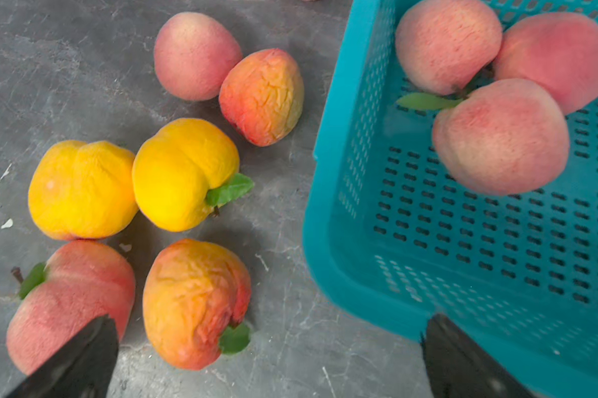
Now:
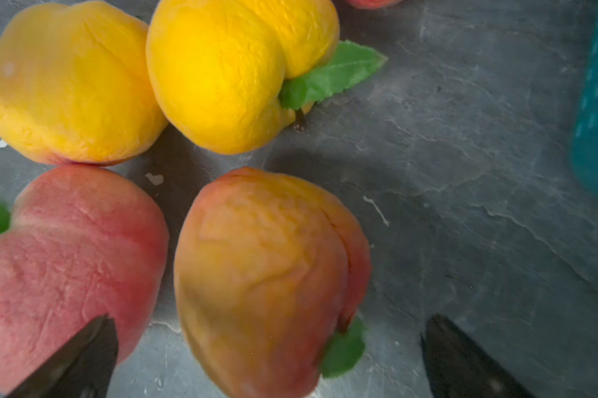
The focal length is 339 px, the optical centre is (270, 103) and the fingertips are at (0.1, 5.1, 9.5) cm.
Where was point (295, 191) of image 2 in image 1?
[211, 251]
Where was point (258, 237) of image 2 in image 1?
[189, 275]
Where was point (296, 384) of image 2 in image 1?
[206, 349]
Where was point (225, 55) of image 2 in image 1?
[176, 182]
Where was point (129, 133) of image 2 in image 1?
[117, 220]
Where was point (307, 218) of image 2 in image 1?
[215, 265]
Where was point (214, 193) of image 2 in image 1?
[167, 254]
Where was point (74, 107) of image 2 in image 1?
[89, 207]
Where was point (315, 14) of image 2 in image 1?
[223, 158]
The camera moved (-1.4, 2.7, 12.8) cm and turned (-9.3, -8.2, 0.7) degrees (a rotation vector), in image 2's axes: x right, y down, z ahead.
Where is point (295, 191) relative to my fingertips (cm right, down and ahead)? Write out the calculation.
Same point in image 1: (211, 251)
Lens distortion: small
Without the rotation = (211, 251) rotated by (9.3, 8.2, -0.7) degrees = (263, 188)
Parallax in x = 263 - 295 = -32 px
Pixels from centre = 263 - 270 = -7 px
Depth = (focal length * move right - pixels from centre * move ahead) / parallax = (339 * (-1.4) - (-7) * 12.8) / (-32) = (-474.6 - (-89.6)) / (-32) = -385 / (-32) = 12.0 cm
Right of the camera: about 0.9 cm
Down from the camera: about 2.9 cm
From the fingertips = (right, down, depth) - fingertips = (0.9, 2.9, 12.0) - (0.1, 5.1, 9.5) = (0.8, -2.2, 2.5) cm
Between the fingers? no
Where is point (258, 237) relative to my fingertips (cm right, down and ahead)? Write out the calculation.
Same point in image 1: (189, 275)
Lens distortion: small, but non-square pixels can throw off triangulation
Depth: about 10.3 cm
Right of the camera: about -0.4 cm
Down from the camera: about 3.8 cm
From the fingertips = (right, down, depth) - fingertips = (-0.4, 3.8, 10.3) - (0.1, 5.1, 9.5) = (-0.5, -1.3, 0.8) cm
Between the fingers? maybe
